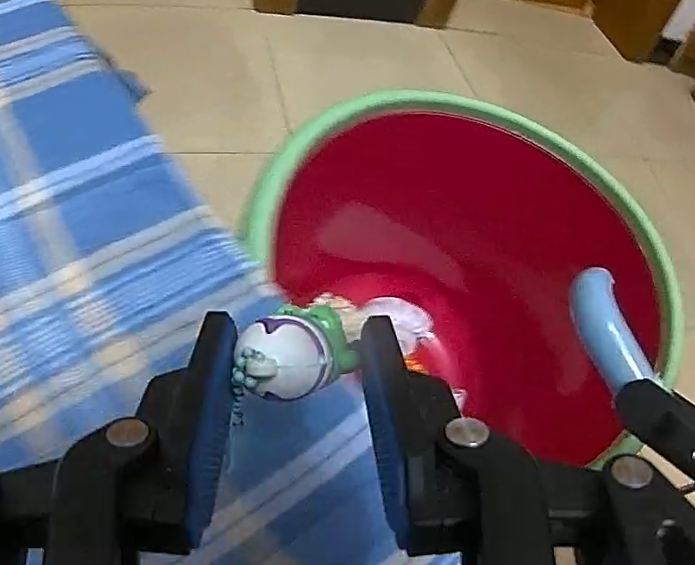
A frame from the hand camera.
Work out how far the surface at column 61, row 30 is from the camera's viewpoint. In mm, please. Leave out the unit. 252
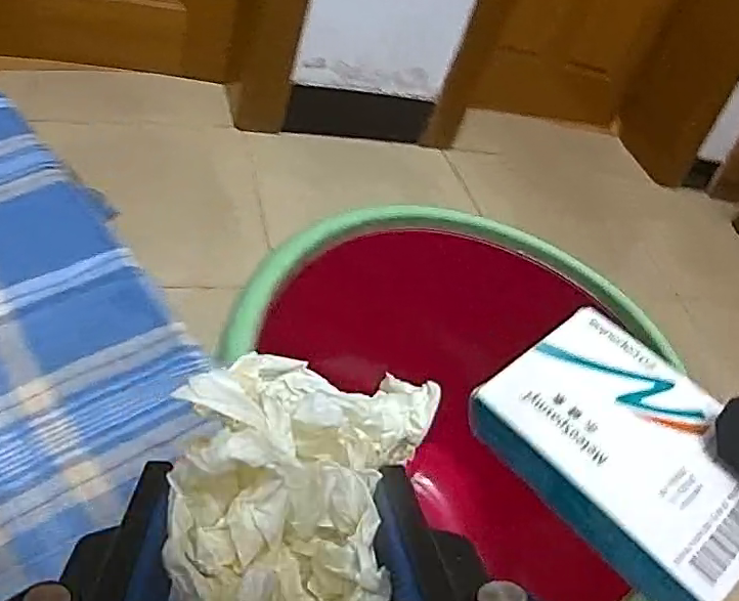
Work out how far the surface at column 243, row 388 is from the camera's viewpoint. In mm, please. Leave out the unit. 106
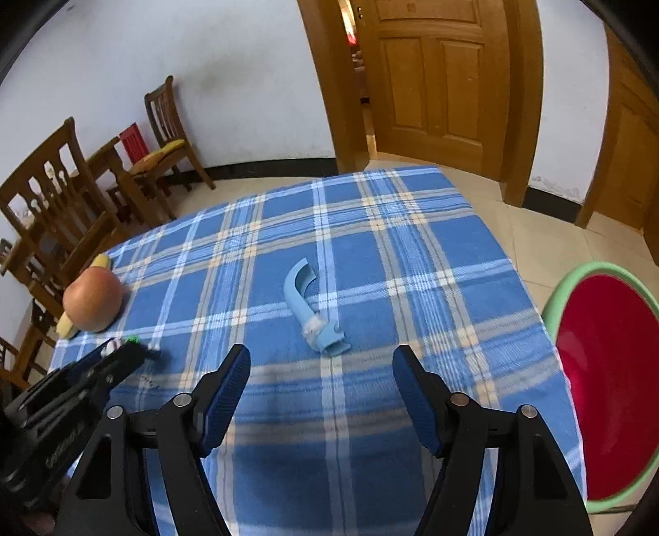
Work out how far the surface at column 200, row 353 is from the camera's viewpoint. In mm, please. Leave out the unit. 163
